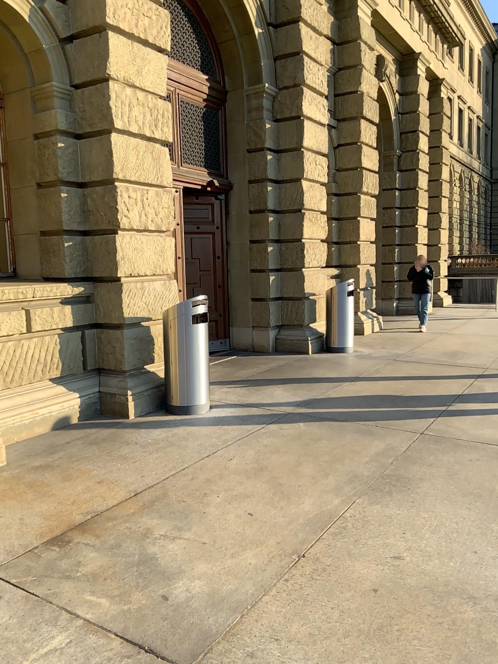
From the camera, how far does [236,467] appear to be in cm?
441

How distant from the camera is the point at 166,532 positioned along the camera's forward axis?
11.0 feet

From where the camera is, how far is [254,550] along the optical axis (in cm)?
314

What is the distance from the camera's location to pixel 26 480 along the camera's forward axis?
417 centimetres

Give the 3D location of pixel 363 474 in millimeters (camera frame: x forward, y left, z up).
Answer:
(4188, -877, -1141)

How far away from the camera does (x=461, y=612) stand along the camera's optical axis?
8.44 feet

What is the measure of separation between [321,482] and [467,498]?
3.28ft

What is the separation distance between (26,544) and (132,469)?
126 centimetres

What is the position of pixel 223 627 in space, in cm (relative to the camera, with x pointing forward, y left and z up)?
(250, 11, -137)

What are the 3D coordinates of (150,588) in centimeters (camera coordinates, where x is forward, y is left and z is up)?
(279, 49, -134)

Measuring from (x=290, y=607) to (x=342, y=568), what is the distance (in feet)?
1.42

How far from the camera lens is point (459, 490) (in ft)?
12.6

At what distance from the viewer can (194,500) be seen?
150 inches

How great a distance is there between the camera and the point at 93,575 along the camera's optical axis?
2908 mm

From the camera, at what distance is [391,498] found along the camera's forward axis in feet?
12.4
